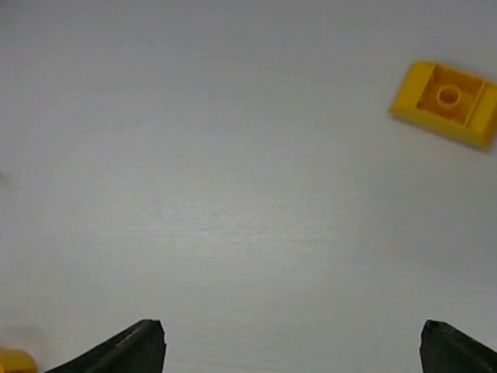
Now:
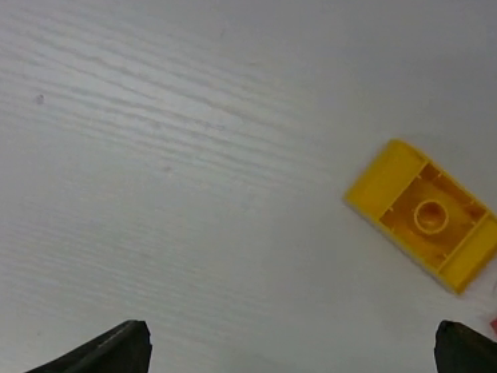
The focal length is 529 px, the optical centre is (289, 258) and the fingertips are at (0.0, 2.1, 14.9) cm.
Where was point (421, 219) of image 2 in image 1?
[442, 100]
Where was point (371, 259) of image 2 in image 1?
[419, 147]
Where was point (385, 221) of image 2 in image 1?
[419, 107]
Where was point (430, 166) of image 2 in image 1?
[438, 66]
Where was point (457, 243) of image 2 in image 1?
[471, 107]
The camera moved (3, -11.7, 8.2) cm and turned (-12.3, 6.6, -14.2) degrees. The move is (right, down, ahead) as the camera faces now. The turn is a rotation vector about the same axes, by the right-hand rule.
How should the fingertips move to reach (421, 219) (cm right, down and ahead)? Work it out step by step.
Match in image 1: (442, 100)
Lens distortion: small
With the camera's turn undone = (442, 100) rotated by (12.3, -6.6, 14.2) degrees = (438, 13)
Disparity in y = 13 - 219 = -206 px
Pixels from centre = 13 - 258 = -245 px
Depth = (focal length * move down - pixels from centre * move ahead) / disparity = (529 * (-11.7) - (-245) * 8.2) / (-206) = (-6189.3 - (-2009)) / (-206) = -4180.3 / (-206) = 20.3 cm
Right of the camera = (x - centre x) * depth / focal length = (421 - 289) * 20.3 / 529 = 5.1 cm
Down from the camera = (y - centre y) * depth / focal length = (219 - 258) * 20.3 / 529 = -1.5 cm
From the fingertips = (right, down, depth) - fingertips = (5.1, -1.5, 20.3) - (0.0, 2.1, 14.9) = (5.1, -3.6, 5.4) cm
Between the fingers? no
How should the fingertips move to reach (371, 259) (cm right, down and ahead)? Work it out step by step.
Match in image 1: (419, 147)
Lens distortion: small
With the camera's turn undone = (419, 147) rotated by (12.3, -6.6, 14.2) degrees = (401, 57)
Disparity in y = 57 - 259 = -202 px
Pixels from centre = 57 - 258 = -201 px
Depth = (focal length * move down - pixels from centre * move ahead) / disparity = (529 * (-11.7) - (-201) * 8.2) / (-202) = (-6189.3 - (-1648.2)) / (-202) = -4541.1 / (-202) = 22.5 cm
Right of the camera = (x - centre x) * depth / focal length = (371 - 289) * 22.5 / 529 = 3.5 cm
Down from the camera = (y - centre y) * depth / focal length = (259 - 258) * 22.5 / 529 = 0.0 cm
From the fingertips = (right, down, depth) - fingertips = (3.5, 0.0, 22.5) - (0.0, 2.1, 14.9) = (3.5, -2.1, 7.6) cm
Between the fingers? no
